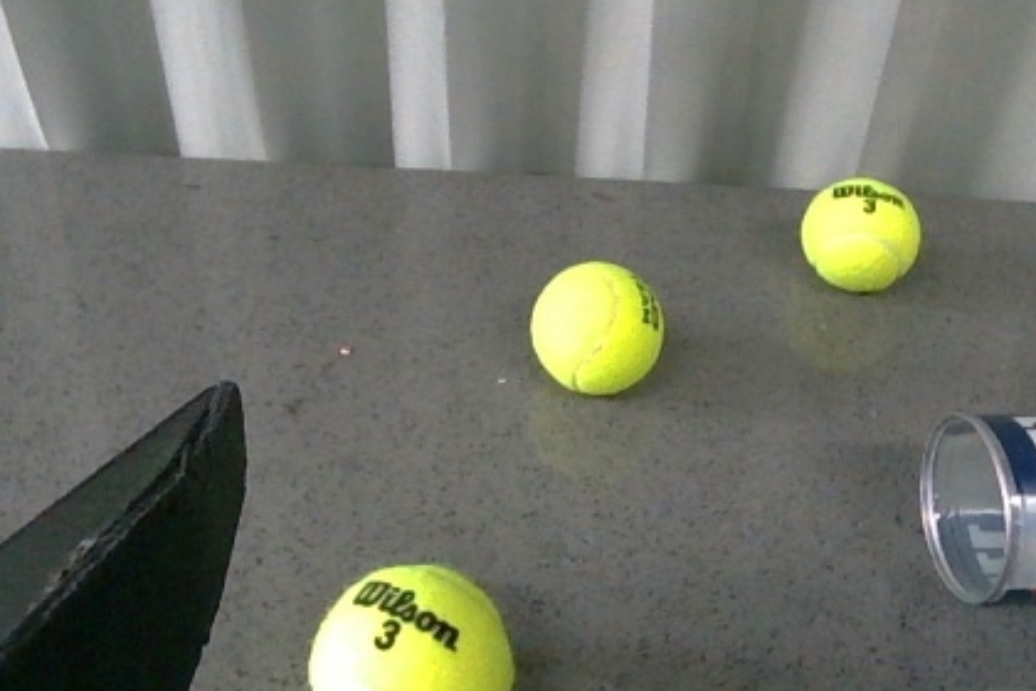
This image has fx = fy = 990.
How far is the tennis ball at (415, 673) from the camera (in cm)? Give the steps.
Real size ≈ 6.6 cm
Edges: (309, 673), (511, 673)
Apparent size = 511 - 309 = 202 px
Depth = focal length · real size / apparent size = 990 · 6.6 / 202 = 32.3 cm
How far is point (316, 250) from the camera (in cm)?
60.7
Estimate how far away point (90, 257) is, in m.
0.586
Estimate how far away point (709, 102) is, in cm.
69.0
